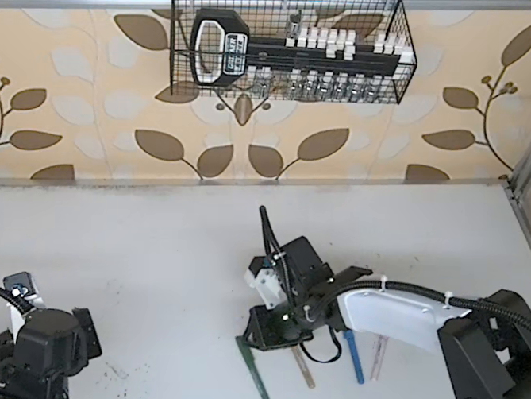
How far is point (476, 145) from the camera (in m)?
1.182
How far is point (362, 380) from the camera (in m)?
0.943
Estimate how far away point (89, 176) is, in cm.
125.0
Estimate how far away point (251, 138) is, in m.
1.181
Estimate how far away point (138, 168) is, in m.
1.231
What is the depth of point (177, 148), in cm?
119.5
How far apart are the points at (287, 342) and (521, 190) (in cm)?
69.0
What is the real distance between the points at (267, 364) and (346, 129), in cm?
50.9
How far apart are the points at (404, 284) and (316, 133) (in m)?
0.577
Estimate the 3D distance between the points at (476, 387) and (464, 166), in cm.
81.8
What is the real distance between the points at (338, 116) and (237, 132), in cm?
19.8
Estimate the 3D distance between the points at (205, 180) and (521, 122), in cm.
63.5
